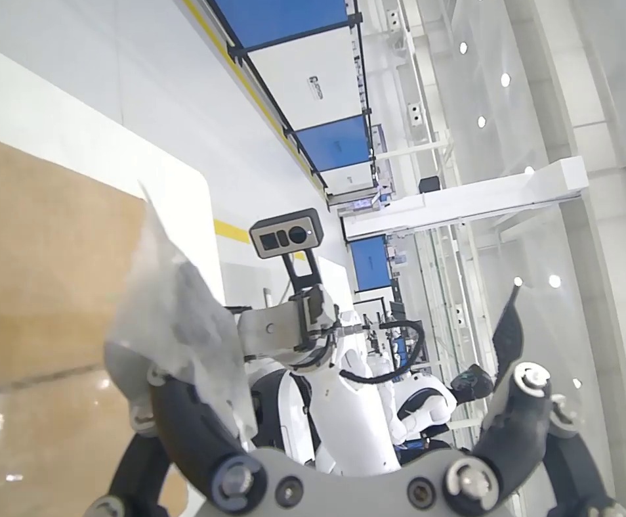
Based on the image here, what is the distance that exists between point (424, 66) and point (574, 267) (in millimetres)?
5202

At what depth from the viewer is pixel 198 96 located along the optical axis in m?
2.173

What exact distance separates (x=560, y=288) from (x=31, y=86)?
742.4 centimetres

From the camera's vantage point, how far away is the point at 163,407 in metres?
0.076

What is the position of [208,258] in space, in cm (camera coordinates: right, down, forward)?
(-20.1, 0.0, 63.6)

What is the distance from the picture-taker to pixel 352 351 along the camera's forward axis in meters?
0.361

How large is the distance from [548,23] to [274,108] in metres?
4.914

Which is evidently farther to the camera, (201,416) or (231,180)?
(231,180)

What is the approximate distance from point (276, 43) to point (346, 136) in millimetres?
1808

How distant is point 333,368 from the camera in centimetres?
33.1

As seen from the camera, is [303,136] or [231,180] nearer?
[231,180]

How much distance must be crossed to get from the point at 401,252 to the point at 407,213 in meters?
1.395

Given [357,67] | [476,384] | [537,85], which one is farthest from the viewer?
[537,85]

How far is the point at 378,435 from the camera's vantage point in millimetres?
380

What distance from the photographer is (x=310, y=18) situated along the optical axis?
2586 mm

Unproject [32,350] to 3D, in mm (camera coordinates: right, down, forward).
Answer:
(-124, 40, 146)

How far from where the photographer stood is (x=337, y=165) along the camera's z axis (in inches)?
206.73

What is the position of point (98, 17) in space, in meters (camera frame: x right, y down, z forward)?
(-0.918, -1.022, 1.404)

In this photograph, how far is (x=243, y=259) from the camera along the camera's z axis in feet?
8.147

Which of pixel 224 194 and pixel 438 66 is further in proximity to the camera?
pixel 438 66

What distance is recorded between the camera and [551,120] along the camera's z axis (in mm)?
5181

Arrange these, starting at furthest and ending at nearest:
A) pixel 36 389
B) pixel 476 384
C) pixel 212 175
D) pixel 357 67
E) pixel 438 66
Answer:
pixel 438 66, pixel 357 67, pixel 212 175, pixel 476 384, pixel 36 389

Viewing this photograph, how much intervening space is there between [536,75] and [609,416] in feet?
21.992
